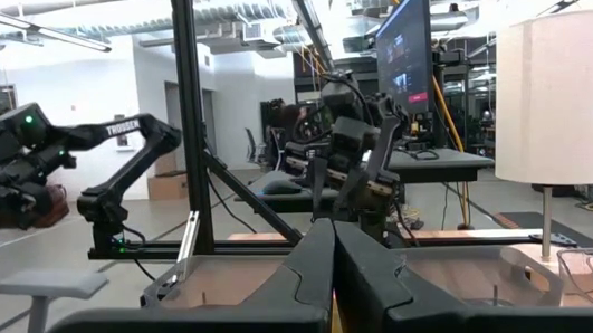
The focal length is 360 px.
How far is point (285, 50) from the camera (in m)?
5.158
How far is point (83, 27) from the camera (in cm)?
476.8
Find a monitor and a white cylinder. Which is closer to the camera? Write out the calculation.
Monitor: at (404, 51), depth ≈ 118.9 cm
White cylinder: at (557, 54), depth ≈ 50.2 cm
Depths: 50.2 < 118.9
Closer: white cylinder
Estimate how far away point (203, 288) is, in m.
0.645
